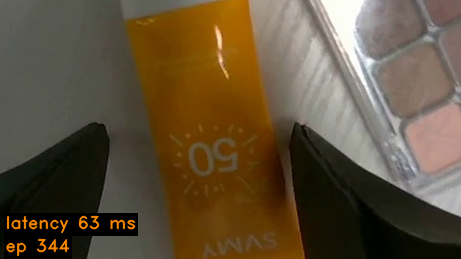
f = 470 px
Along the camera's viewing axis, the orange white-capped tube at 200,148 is 132 millimetres out.
